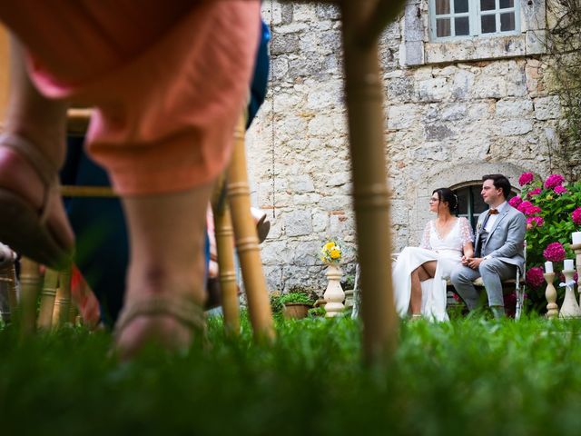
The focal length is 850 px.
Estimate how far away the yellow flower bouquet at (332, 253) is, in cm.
831.2
